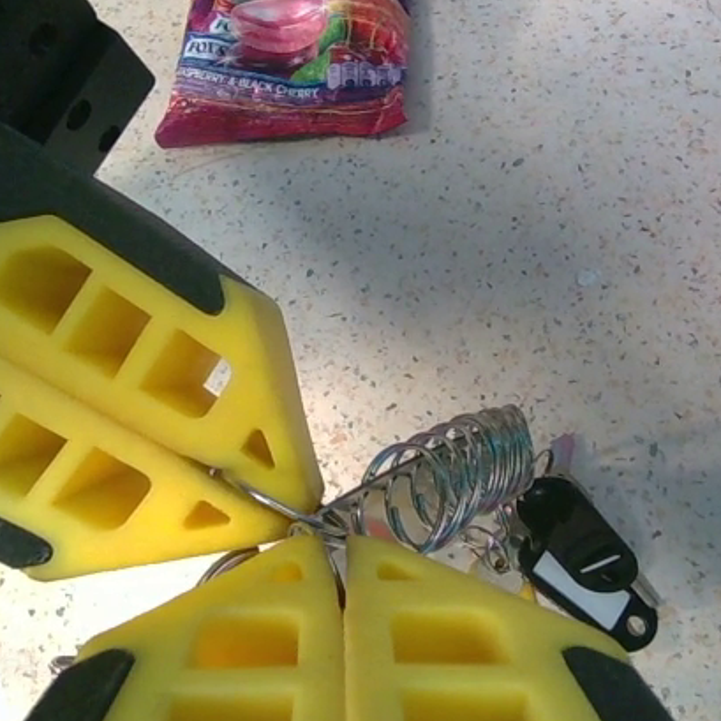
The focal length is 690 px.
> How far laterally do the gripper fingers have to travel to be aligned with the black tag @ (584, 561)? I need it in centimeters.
Right 8.1 cm
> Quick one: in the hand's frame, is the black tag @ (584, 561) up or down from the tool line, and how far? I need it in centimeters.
Down 10.3 cm
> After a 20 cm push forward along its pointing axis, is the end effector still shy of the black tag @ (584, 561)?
No
